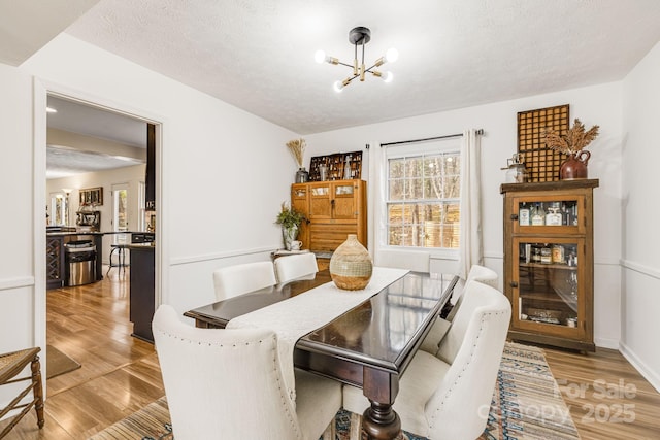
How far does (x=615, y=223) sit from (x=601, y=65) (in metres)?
1.47

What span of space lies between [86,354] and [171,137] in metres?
2.13

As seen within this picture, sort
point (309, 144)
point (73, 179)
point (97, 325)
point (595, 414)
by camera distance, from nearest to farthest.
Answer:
point (595, 414) → point (97, 325) → point (309, 144) → point (73, 179)

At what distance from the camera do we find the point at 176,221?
2869 millimetres

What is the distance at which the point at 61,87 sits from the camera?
2.10 m

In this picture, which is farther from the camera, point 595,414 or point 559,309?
point 559,309

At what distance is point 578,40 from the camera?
2.19m

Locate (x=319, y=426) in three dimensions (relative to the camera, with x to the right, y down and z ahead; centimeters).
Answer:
(-4, 82, 119)

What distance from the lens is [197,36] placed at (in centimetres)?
214

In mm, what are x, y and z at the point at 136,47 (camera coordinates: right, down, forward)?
(-1480, -1318, 2293)

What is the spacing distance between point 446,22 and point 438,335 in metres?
2.04

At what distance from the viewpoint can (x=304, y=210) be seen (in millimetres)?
4309

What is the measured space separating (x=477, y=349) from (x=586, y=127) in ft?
10.4

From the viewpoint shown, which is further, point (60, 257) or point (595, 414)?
point (60, 257)

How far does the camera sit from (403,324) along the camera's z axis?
1.35 m

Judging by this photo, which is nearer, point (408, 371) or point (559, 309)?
point (408, 371)

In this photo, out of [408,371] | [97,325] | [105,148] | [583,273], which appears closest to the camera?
[408,371]

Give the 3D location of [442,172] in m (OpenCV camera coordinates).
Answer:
(1.41, -0.59, 3.74)

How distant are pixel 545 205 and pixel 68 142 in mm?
6851

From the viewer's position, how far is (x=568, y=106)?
10.0 feet

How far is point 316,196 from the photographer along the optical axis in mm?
4223

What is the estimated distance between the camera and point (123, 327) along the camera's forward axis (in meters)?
3.40

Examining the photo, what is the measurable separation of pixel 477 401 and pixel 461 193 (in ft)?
9.00
